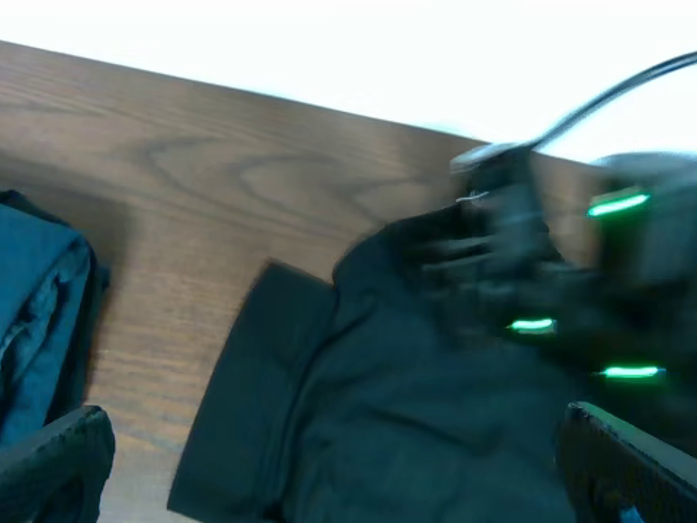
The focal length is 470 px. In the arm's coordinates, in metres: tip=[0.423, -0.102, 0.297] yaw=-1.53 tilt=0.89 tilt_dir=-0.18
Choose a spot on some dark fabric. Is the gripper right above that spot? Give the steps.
Dark fabric: at (369, 422)
Spot straight below the gripper: (234, 454)
Offset right in the picture ~ 0.110 m
Offset up in the picture ~ 0.027 m
Picture right, in the arm's axes = (cos(yaw), sin(yaw)) = (cos(-1.53), sin(-1.53)) = (0.041, -0.999)
Picture up, in the arm's axes = (-sin(yaw), cos(yaw)) = (0.999, 0.041)
Move = offset right * picture right + offset up * picture up = 0.110 * (0.041, -0.999) + 0.027 * (0.999, 0.041) = (0.031, -0.109) m
New position = tip + move = (0.423, -0.102) + (0.031, -0.109) = (0.454, -0.211) m
Distance to move = sqrt(0.031**2 + (-0.109)**2) = 0.113 m
Lined up (within 0.02 m)? 0.113 >= 0.02, so no
